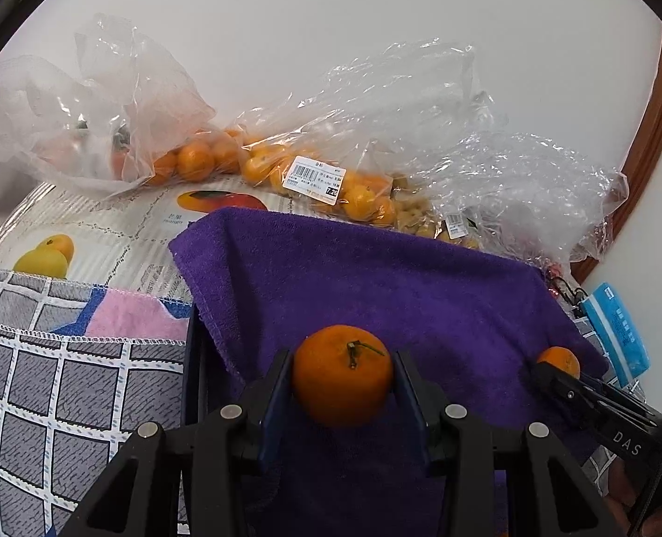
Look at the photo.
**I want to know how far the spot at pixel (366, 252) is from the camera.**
8.3 inches

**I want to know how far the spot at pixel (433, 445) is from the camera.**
2.5 inches

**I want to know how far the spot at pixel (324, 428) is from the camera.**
4.8 inches

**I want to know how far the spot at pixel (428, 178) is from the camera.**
11.6 inches

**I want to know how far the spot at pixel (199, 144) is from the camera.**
9.8 inches

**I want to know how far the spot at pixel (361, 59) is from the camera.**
9.0 inches

